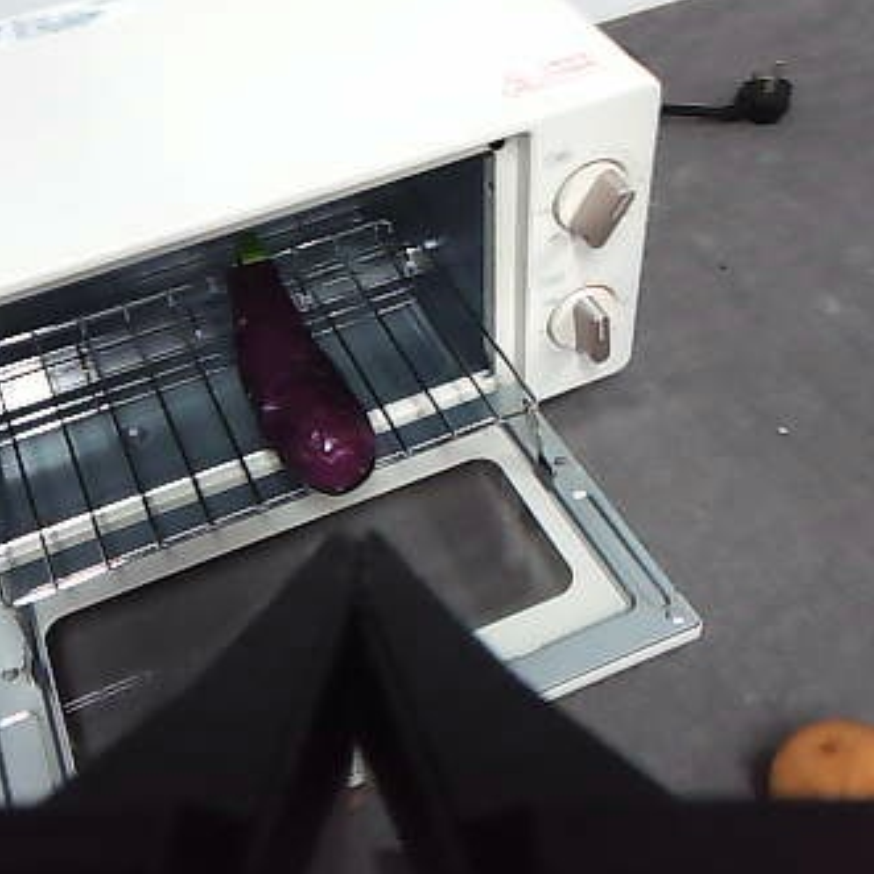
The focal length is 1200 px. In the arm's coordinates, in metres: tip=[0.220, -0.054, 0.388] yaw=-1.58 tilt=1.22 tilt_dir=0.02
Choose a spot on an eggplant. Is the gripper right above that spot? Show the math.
Eggplant: at (299, 389)
Where the gripper would land: below the picture
Gap right in the picture ≈ -0.046 m
Gap up in the picture ≈ 0.303 m
Picture right, in the arm's axes = (cos(yaw), sin(yaw)) = (cos(-1.58), sin(-1.58)) = (-0.009, -1.000)
Picture up, in the arm's axes = (-sin(yaw), cos(yaw)) = (1.000, -0.009)
Move = gap right × picture right + gap up × picture up = -0.046 × (-0.009, -1.000) + 0.303 × (1.000, -0.009) = (0.303, 0.043) m
Goal = tip + move = (0.220, -0.054) + (0.303, 0.043) = (0.523, -0.011) m
Length of the move = √(0.303² + 0.043²) = 0.306 m
Lined up (within 0.02 m)? 0.306 ≥ 0.02, so no
